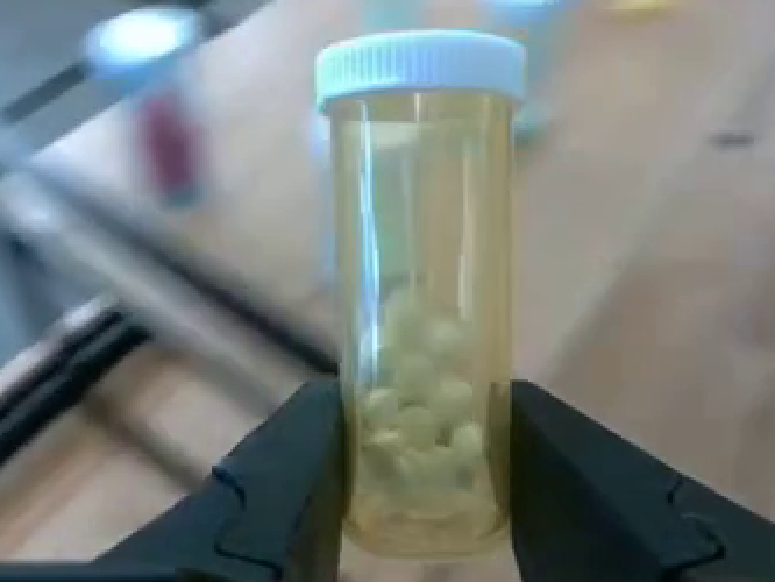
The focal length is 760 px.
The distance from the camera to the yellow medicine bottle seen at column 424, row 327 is 9 centimetres.
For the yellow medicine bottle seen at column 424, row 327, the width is 2 centimetres.
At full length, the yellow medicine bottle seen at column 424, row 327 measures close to 7 centimetres.
